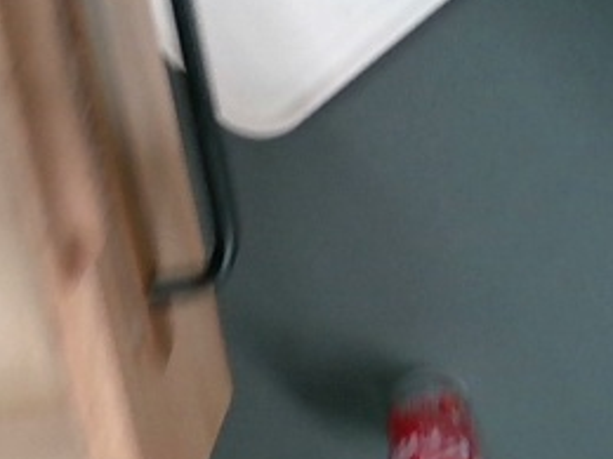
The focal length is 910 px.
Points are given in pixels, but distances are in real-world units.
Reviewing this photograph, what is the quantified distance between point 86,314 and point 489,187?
1.144 feet

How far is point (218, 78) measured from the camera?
532 millimetres

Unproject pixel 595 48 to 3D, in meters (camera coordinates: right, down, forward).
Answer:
(0.159, -0.101, 0.514)

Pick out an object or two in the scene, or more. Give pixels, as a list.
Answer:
- handle [189, 55]

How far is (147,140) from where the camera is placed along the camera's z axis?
0.972 ft

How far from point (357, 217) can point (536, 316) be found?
12.0 cm

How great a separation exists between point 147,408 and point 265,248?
0.983 ft

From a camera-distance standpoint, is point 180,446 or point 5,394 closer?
point 180,446

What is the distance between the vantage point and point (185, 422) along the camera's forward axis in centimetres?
30.1

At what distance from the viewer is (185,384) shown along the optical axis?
0.31 metres

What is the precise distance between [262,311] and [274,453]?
95 mm

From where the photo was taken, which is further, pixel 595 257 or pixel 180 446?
pixel 595 257

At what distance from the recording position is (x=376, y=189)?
21.35 inches

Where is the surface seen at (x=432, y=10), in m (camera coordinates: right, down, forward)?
(0.070, -0.124, 0.515)

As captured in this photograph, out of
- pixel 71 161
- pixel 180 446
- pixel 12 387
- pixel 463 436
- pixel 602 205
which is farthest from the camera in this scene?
pixel 602 205

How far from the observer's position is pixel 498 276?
0.55 metres

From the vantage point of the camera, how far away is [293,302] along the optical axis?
56.3 centimetres

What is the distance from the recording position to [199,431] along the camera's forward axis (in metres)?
0.32
